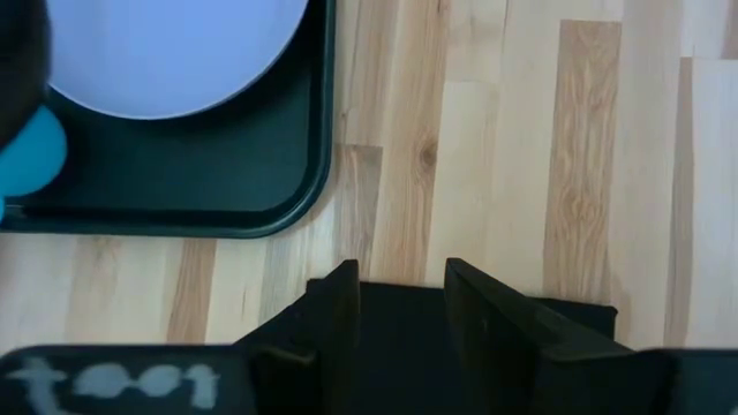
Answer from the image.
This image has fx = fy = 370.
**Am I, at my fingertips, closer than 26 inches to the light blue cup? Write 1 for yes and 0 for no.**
1

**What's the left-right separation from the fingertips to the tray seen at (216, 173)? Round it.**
Left 6 inches.

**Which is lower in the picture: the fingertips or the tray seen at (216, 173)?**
The fingertips.

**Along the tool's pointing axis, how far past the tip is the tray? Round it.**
8 inches.

